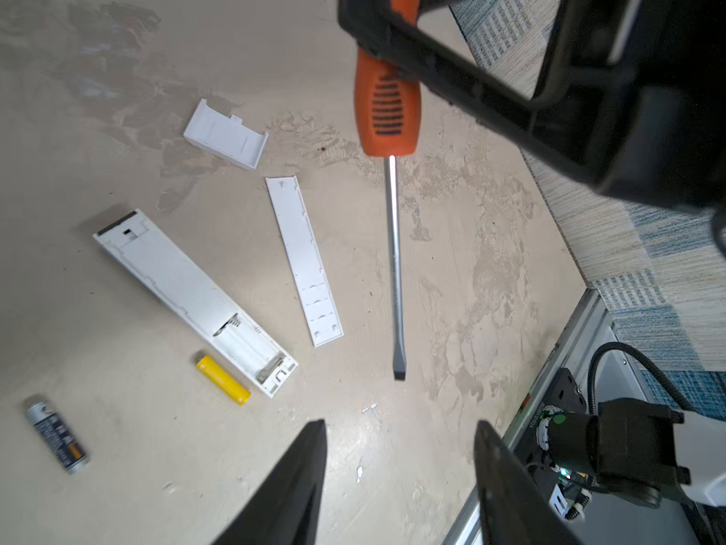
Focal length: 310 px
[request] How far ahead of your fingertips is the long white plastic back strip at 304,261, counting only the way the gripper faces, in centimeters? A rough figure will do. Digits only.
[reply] 19
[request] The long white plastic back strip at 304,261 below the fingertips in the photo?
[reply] no
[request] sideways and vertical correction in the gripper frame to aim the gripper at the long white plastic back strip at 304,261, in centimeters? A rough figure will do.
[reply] left by 8 and down by 4
